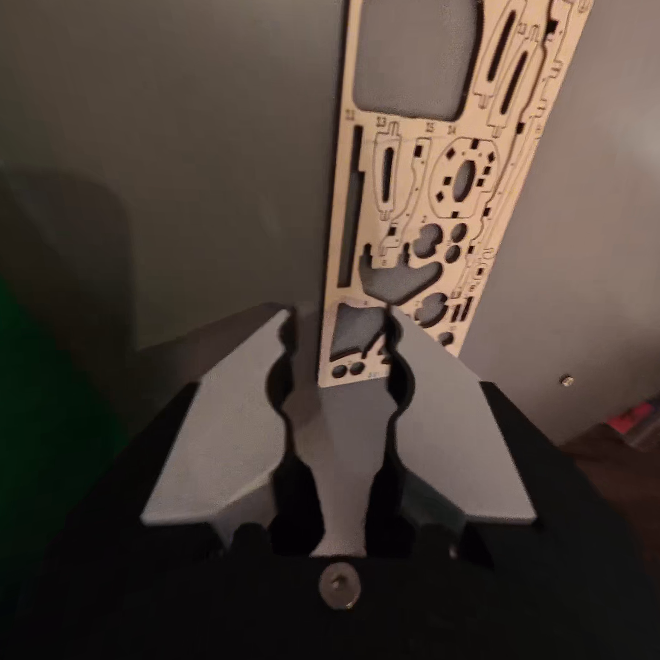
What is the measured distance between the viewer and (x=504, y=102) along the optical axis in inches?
5.19

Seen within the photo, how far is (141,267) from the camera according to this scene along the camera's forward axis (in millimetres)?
123

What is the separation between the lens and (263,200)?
0.409ft

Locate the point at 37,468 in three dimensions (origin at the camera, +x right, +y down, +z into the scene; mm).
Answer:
(-75, 36, 91)

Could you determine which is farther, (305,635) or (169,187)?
(169,187)

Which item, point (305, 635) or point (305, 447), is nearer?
point (305, 635)

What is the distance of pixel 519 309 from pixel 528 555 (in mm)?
183

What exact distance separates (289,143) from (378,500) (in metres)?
0.260

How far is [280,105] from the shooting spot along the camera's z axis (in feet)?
0.365

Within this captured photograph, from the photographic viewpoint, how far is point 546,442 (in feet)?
0.242

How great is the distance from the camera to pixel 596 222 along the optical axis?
0.190 meters

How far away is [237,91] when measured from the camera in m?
0.106

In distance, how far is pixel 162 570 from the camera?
0.179 feet

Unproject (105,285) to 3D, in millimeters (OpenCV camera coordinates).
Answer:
(-76, -15, 122)

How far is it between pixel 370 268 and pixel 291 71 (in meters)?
0.075

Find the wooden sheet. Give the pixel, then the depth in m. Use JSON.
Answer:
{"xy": [427, 167], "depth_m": 0.135}

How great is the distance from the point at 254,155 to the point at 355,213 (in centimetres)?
4.3

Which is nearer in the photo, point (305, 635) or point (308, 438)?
point (305, 635)
